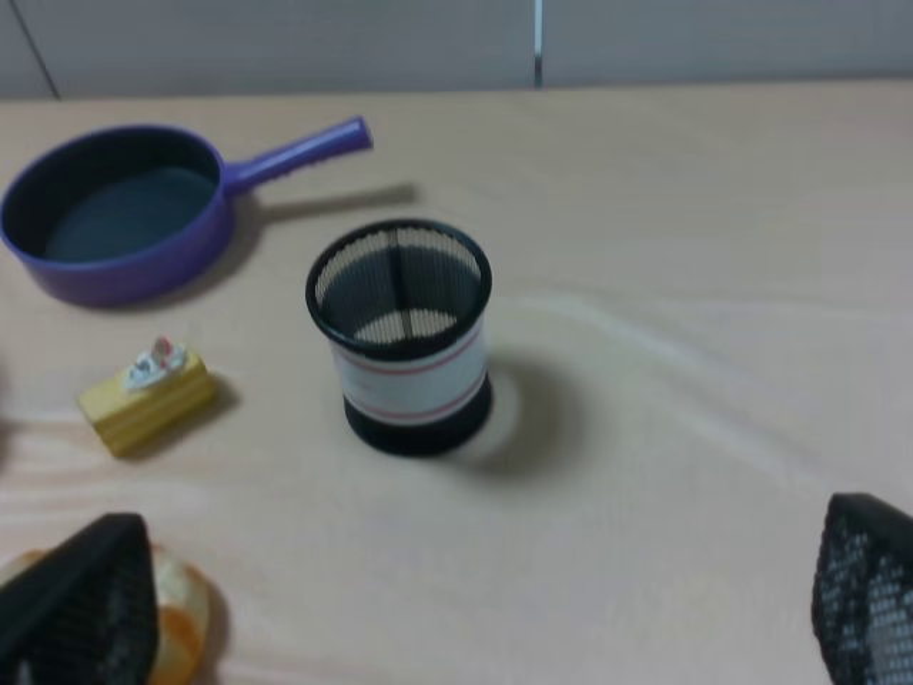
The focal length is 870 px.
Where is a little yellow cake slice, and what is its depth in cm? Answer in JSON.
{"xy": [166, 386], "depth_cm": 46.7}
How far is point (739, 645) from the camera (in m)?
0.39
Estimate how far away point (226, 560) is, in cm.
43.3
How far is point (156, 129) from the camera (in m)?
0.60
